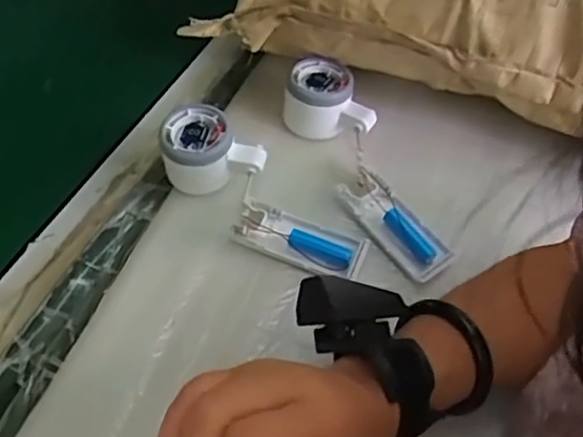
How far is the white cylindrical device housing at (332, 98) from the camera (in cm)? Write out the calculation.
Endpoints: (282, 114), (376, 114)
Real size ~ 8.4 cm
Apparent size = 376 - 282 = 94 px
Focal length ~ 660 px
Depth = focal length * real size / apparent size = 660 * 8.4 / 94 = 59.0 cm
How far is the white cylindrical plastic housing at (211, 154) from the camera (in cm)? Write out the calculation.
Endpoints: (160, 151), (266, 151)
Real size ~ 8.9 cm
Apparent size = 266 - 160 = 106 px
Depth = focal length * real size / apparent size = 660 * 8.9 / 106 = 55.4 cm
